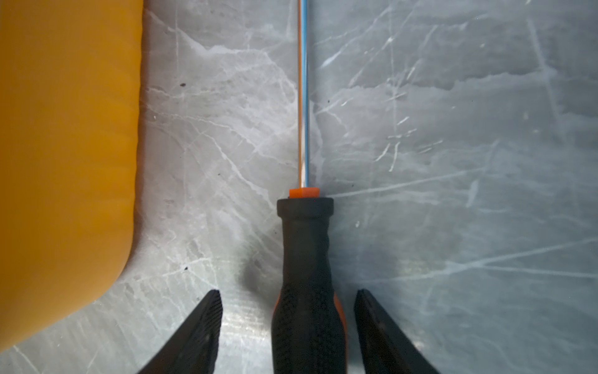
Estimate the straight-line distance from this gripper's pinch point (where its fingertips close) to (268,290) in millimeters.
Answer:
17

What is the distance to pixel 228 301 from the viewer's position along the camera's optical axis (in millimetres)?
111

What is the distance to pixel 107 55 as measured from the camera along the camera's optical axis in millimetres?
100

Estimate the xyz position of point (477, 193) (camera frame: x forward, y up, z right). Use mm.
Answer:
(91, -5, 80)

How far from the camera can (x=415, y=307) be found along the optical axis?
0.307 ft

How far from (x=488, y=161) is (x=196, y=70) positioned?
0.151 m

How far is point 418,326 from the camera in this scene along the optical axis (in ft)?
0.305

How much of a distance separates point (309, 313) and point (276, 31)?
12.6 cm

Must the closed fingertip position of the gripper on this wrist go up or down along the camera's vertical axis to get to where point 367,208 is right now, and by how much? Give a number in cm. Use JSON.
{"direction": "up", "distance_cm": 3.9}

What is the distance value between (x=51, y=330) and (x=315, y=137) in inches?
8.16

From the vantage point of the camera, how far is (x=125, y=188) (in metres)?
0.112

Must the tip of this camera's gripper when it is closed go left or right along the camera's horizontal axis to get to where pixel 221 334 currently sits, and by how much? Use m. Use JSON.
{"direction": "left", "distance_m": 0.037}

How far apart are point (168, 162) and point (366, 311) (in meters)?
0.124

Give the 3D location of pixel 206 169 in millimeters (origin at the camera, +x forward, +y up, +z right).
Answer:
(116, 7, -48)

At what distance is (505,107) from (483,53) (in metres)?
0.024

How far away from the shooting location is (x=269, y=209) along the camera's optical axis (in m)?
0.108

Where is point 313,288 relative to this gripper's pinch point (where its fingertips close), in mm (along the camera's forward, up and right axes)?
(-13, 12, 9)

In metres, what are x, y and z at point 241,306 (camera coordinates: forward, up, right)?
(0.110, -0.061, -0.027)

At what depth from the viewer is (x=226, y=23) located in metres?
0.117

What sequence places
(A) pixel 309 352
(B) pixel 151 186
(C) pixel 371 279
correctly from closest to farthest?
(A) pixel 309 352 < (C) pixel 371 279 < (B) pixel 151 186

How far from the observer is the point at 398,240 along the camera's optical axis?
3.77 inches

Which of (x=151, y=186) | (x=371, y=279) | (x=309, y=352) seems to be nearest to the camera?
(x=309, y=352)

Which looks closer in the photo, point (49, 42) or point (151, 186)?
point (49, 42)

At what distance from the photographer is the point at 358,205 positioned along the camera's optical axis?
10.0 centimetres

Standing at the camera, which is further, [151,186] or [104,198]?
[151,186]
